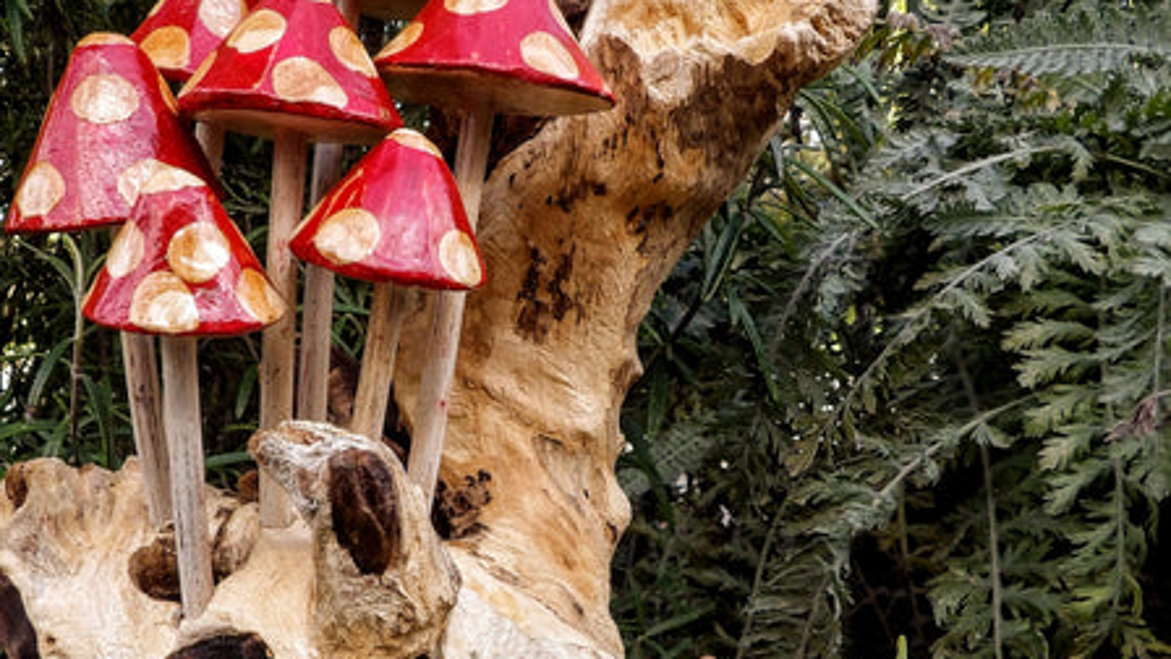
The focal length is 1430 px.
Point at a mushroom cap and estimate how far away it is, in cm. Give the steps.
Pixel: (492, 40)
Endpoints: (419, 14), (612, 95)
Span in the image = √((612 - 419)² + (95 - 14)²) = 209 px
True span ≈ 6.1 cm
Depth = focal length × true span / span in the image = 1430 × 6.1 / 209 = 41.7 cm
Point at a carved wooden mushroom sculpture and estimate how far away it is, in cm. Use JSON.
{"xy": [409, 639], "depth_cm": 39.5}
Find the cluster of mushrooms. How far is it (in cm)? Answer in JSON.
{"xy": [304, 105], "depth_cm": 39.0}
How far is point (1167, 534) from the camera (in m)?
0.524
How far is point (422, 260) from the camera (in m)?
0.392
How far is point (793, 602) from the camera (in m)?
0.532
